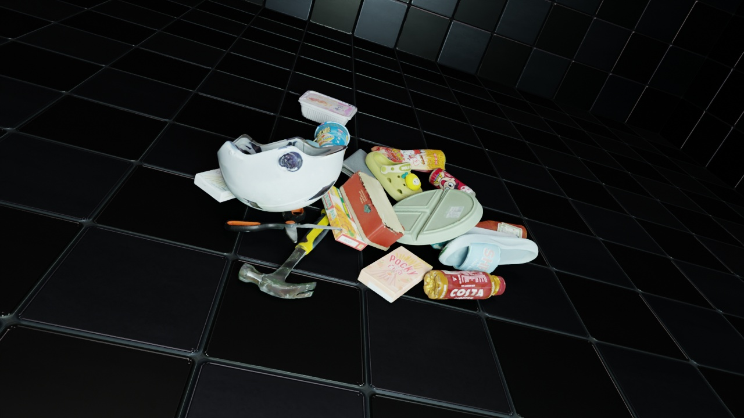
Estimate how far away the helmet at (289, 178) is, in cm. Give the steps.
Edge pixels: (218, 162), (341, 168)
True span parallel to the image plane: about 25.3 cm
Span in the image = sqrt((341 - 218)^2 + (168 - 162)^2) = 123 px
Focal length: about 530 px
Depth = focal length * true span / span in the image = 530 * 25.3 / 123 = 109.0 cm
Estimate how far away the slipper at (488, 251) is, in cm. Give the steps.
Edge pixels: (441, 250), (536, 257)
True span parallel to the image plane: about 20.7 cm
Span in the image = sqrt((536 - 441)^2 + (257 - 250)^2) = 95 px
Depth = focal length * true span / span in the image = 530 * 20.7 / 95 = 115.5 cm
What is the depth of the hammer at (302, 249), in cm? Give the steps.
Edge pixels: (238, 279), (328, 221)
True span parallel to the image plane: about 20.8 cm
Span in the image = sqrt((328 - 238)^2 + (279 - 221)^2) = 107 px
Depth = focal length * true span / span in the image = 530 * 20.8 / 107 = 103.0 cm
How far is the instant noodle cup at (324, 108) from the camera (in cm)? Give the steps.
Edge pixels: (298, 100), (351, 119)
True span parallel to the image plane: about 17.8 cm
Span in the image = sqrt((351 - 298)^2 + (119 - 100)^2) = 56 px
Depth = focal length * true span / span in the image = 530 * 17.8 / 56 = 168.5 cm
